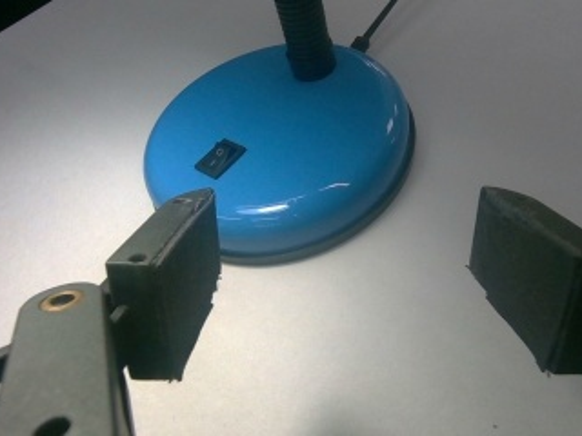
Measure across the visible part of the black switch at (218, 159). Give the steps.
Physical span ≈ 2.0 cm
Endpoints: (205, 173), (235, 143)
Apparent span = √((235 - 205)² + (173 - 143)²) = 42 px
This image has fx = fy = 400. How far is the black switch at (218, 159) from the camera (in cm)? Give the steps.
Depth = focal length · physical span / apparent span = 400 · 2.0 / 42 = 19.0 cm
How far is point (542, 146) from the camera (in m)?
0.184
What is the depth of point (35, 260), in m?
0.204
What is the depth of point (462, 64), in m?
0.229
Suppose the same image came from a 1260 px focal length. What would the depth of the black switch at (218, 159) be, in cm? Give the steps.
Depth = focal length · physical span / apparent span = 1260 · 2.0 / 42 = 60.0 cm
